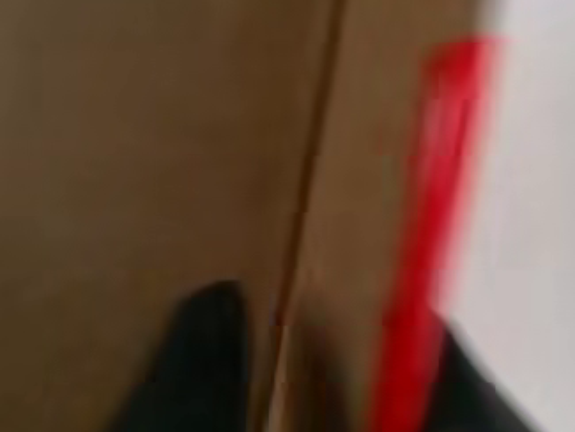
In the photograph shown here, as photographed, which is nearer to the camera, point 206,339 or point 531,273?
point 206,339

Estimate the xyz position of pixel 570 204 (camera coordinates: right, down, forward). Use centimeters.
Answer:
(7.0, -0.3, 17.7)

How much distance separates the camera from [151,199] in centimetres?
12.0

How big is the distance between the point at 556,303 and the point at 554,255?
0.01 meters

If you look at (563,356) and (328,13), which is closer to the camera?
(328,13)

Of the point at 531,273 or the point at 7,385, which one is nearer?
the point at 7,385

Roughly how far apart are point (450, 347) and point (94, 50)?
0.265 ft

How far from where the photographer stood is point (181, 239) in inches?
4.72

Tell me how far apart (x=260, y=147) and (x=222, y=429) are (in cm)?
6.5

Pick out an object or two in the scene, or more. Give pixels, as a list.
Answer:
- red tape [429, 223]

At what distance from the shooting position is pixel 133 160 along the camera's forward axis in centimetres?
12.0

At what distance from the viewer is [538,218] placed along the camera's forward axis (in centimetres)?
17.7

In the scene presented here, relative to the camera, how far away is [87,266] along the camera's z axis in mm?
118

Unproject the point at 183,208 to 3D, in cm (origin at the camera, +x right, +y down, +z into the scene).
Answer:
(-1.8, -0.2, 12.0)

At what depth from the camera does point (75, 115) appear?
11.9 centimetres

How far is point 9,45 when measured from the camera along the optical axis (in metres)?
0.12

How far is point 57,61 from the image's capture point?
0.390 ft
